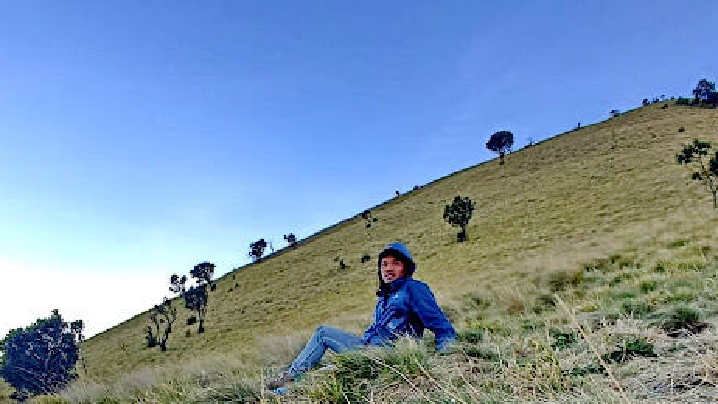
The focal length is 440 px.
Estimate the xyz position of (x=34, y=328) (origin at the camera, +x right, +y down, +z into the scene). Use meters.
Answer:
(-23.81, 9.34, 32.69)

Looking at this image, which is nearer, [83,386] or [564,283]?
[83,386]

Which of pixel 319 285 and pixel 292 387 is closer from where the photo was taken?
pixel 292 387

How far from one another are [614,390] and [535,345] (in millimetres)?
1274

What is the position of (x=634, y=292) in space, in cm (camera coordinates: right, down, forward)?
(383, 127, 608)

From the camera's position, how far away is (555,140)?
57692 millimetres

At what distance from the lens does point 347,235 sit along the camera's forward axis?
49.9 m

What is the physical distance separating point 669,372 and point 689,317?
1692 millimetres

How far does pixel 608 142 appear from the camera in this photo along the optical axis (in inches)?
1856

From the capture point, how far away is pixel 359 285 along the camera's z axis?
99.2 feet

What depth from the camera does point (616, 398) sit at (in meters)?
1.76

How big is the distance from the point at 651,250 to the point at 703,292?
24.5ft

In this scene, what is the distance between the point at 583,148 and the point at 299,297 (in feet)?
117

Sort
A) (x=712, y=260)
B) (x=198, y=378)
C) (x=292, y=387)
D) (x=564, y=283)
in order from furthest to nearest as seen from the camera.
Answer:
1. (x=564, y=283)
2. (x=712, y=260)
3. (x=198, y=378)
4. (x=292, y=387)

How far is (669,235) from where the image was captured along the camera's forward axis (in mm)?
12943

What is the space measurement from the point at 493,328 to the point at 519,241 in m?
23.5

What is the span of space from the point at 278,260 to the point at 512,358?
1926 inches

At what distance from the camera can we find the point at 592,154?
4473 centimetres

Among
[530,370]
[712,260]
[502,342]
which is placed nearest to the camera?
[530,370]

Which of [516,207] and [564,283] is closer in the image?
[564,283]

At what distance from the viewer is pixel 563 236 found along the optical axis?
25.1 metres

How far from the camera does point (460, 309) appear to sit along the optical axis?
950 centimetres

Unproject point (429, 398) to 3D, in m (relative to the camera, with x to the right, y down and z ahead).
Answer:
(0.36, 1.01, 2.26)
